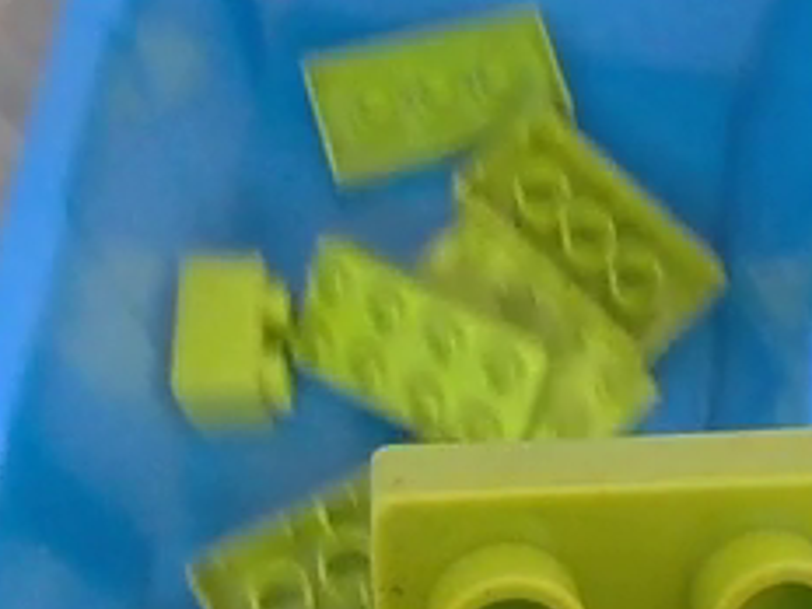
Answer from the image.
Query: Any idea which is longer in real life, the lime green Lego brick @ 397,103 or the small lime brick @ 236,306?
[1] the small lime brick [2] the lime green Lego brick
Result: [2]
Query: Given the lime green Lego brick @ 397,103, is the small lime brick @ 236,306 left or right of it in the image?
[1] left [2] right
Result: [1]
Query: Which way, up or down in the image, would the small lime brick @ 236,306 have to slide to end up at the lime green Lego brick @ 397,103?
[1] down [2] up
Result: [2]
